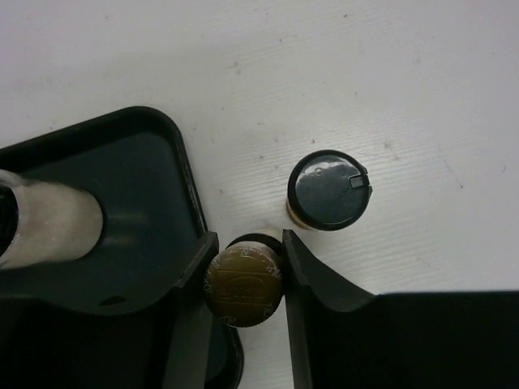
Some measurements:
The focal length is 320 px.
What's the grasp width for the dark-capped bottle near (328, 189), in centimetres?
It measures about 4.0 centimetres.
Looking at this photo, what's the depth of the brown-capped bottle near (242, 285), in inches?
The depth is 4.2 inches.
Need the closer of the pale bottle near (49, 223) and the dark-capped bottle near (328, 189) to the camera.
The dark-capped bottle, I think.
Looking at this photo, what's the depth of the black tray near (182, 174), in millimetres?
The camera is 246 millimetres from the black tray near (182, 174).
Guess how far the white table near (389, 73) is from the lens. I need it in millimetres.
Estimated at 269 millimetres.
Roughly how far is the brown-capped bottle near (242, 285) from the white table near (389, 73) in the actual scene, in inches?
I'd say 9.5 inches.
